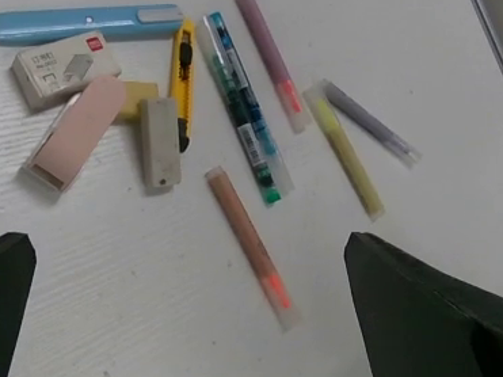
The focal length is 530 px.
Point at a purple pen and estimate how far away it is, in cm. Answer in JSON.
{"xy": [368, 121], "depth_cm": 44.4}
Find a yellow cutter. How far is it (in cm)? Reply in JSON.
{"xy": [185, 83], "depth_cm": 36.2}
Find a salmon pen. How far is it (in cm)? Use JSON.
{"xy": [248, 246], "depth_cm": 35.5}
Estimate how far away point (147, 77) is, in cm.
35.2
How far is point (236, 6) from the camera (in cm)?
40.8
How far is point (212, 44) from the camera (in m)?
0.379
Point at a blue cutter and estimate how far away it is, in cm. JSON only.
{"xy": [76, 23], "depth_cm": 32.4}
